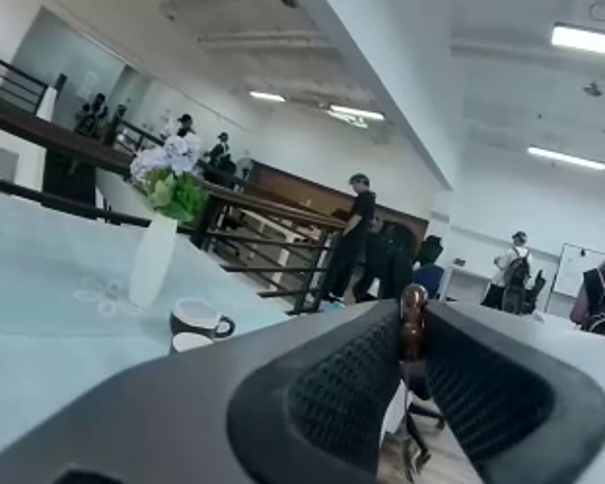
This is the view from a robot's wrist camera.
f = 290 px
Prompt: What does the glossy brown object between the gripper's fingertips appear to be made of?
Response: It looks like polished or varnished wood.

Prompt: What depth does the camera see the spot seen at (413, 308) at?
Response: 0.11 meters

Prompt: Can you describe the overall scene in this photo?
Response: A gripper with dark textured fingers is in the foreground, beside a pale tabletop with flowers in a vase and cups. Behind it is a large white-walled indoor space with dark railings and ceiling lights. Several people are standing around in the background.

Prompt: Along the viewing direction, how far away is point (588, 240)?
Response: 3.56 meters

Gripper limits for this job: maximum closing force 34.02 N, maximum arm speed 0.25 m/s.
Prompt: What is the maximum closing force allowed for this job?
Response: The maximum closing force is 34.02 N.

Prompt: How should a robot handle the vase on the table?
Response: Grip its body gently and keep it upright so that it doesn't tip and the flowers don't fall out.

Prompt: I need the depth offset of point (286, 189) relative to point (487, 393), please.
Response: 6.26 meters

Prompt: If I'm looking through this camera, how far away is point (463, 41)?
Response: 2.51 meters

